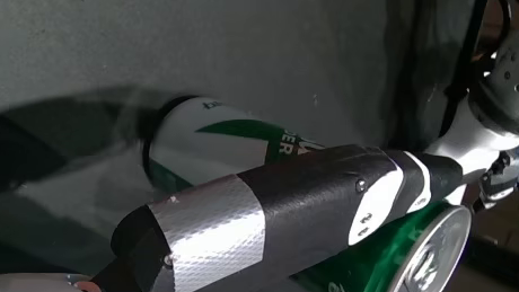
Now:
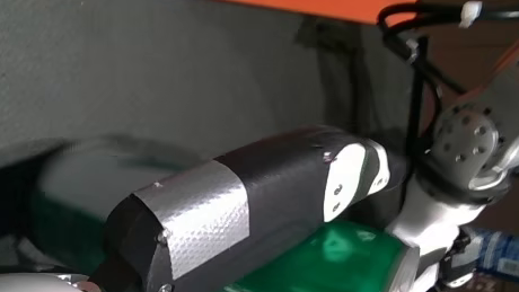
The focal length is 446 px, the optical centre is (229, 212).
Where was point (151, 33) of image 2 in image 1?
out of view
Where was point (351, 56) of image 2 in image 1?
out of view
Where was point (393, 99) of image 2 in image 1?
[455, 9]
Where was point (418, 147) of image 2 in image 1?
[475, 71]
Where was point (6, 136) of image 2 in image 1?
[106, 92]
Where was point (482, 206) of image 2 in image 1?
out of view
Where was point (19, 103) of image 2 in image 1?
[116, 59]
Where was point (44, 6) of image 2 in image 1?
out of view
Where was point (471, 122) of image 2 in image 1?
out of view
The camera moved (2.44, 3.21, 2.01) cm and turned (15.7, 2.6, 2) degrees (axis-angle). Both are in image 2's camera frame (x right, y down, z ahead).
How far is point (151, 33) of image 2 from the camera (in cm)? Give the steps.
Match in image 1: out of view, so can't triangulate
Depth by eye ≈ 20.5 cm
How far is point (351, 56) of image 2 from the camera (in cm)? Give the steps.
Match in image 1: out of view, so can't triangulate
Depth by eye ≈ 34.2 cm
